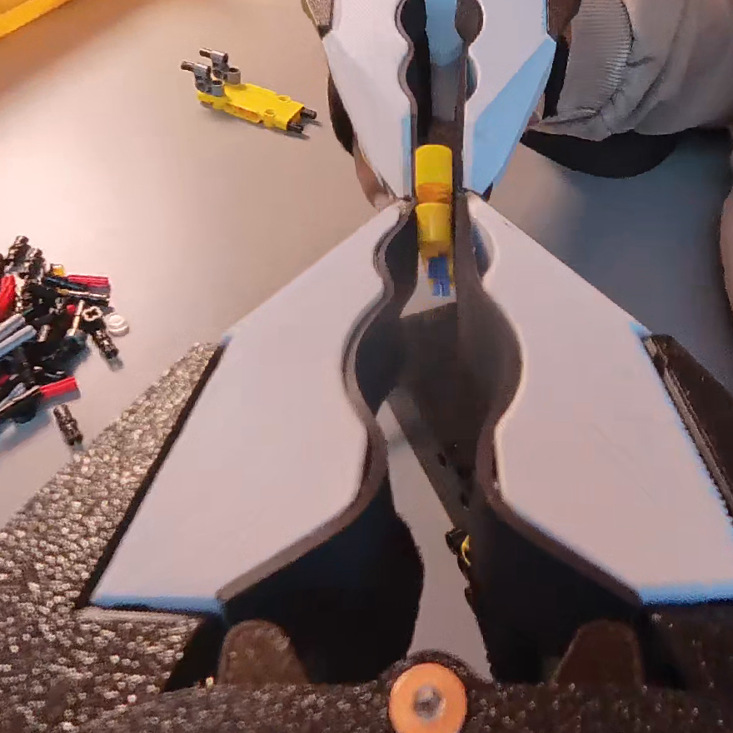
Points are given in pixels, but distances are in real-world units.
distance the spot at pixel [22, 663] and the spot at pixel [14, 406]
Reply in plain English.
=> The Euclidean distance from the spot at pixel [22, 663] to the spot at pixel [14, 406] measures 207 millimetres.
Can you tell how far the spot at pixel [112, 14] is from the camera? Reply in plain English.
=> From where the picture was taken, the spot at pixel [112, 14] is about 435 millimetres away.
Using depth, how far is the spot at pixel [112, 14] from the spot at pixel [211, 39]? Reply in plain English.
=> The distance separating the spot at pixel [112, 14] and the spot at pixel [211, 39] is roughly 67 millimetres.
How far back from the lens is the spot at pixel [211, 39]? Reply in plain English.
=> In this image, the depth of the spot at pixel [211, 39] is roughly 428 millimetres.
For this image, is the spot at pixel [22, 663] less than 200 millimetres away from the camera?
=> Yes.
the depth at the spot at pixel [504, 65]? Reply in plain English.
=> The picture puts the spot at pixel [504, 65] at a depth of 165 millimetres.
